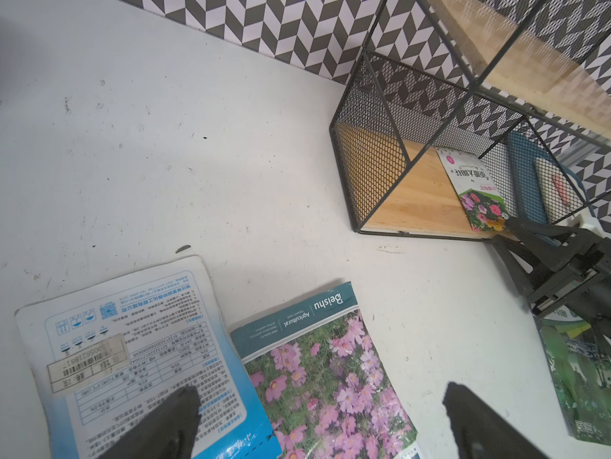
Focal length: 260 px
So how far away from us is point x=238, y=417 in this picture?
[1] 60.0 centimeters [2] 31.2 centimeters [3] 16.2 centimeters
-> [3] 16.2 centimeters
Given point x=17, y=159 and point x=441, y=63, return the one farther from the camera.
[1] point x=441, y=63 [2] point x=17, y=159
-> [1] point x=441, y=63
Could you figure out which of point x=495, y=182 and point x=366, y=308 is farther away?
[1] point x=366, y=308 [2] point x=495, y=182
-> [2] point x=495, y=182
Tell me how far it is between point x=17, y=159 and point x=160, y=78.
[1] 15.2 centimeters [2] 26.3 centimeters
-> [1] 15.2 centimeters
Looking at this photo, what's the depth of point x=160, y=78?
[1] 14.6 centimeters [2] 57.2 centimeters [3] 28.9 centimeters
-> [3] 28.9 centimeters
